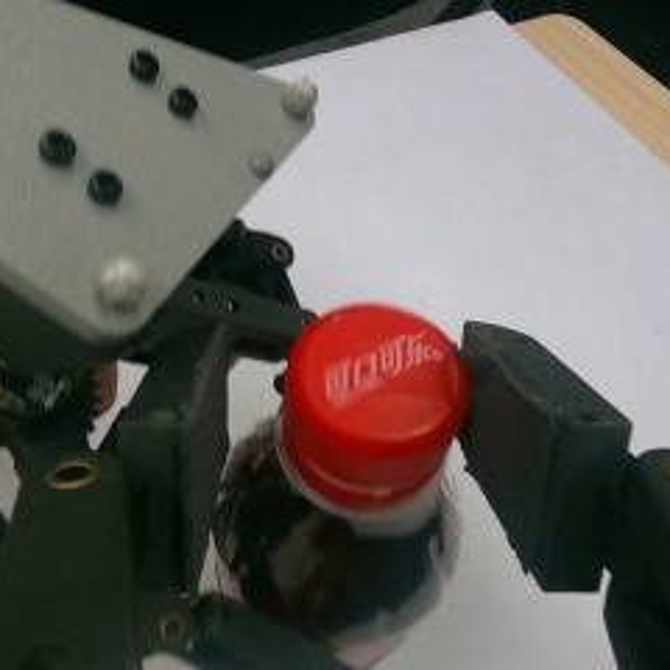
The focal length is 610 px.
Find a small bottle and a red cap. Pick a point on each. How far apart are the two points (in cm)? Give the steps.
Small bottle: pixel (336, 517), depth ≈ 10.1 cm
Red cap: pixel (375, 408), depth ≈ 8.2 cm
Gap across the image ≈ 2.1 cm
Depth gap = 10.1 − 8.2 = 1.9 cm
Straight-line distance = √(gap across the image² + depth gap²) = √(2.1² + 1.9²) = 2.8 cm
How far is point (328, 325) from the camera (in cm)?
9.0
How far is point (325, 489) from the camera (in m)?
0.101
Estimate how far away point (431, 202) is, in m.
0.402
